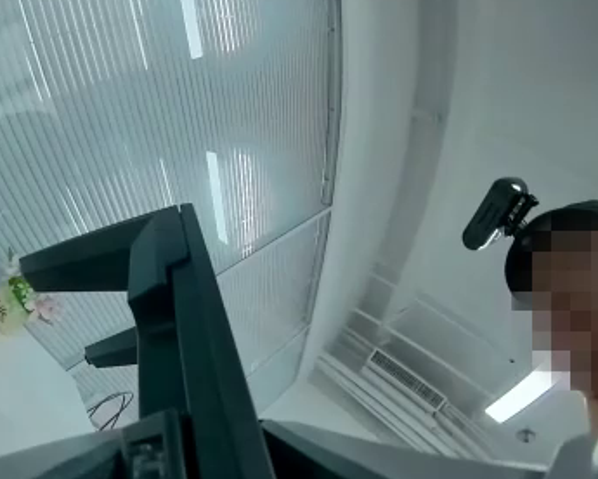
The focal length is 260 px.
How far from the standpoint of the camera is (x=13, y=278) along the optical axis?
0.310 meters

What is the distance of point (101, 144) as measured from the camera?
1.778ft

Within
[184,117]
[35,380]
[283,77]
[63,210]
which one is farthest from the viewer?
[283,77]

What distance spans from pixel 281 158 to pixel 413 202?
1.700 m

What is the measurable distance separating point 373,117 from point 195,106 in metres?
1.224

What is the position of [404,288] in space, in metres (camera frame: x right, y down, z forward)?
(1.077, 0.461, 2.712)

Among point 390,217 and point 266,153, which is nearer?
point 266,153

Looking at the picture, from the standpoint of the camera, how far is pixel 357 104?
144.8cm

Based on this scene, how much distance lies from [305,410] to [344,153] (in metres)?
2.631

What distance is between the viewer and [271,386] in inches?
89.36

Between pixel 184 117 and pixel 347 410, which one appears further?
pixel 347 410

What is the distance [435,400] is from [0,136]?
10.945ft

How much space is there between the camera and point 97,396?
0.658 meters

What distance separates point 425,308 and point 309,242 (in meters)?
1.706

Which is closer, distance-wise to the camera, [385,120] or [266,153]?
[266,153]

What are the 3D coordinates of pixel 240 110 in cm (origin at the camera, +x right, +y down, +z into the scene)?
(-17.9, -45.4, 88.5)

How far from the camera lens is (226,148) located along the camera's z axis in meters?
0.894

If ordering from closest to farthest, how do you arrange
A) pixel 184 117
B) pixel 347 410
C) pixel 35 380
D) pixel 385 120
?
pixel 35 380
pixel 184 117
pixel 385 120
pixel 347 410

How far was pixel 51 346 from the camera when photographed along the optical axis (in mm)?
523

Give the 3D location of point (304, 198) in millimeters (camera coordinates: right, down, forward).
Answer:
(29, -210, 1418)

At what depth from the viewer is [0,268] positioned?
374 millimetres

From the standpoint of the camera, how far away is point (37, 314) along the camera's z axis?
32.7 centimetres

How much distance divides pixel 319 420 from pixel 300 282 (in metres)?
1.950
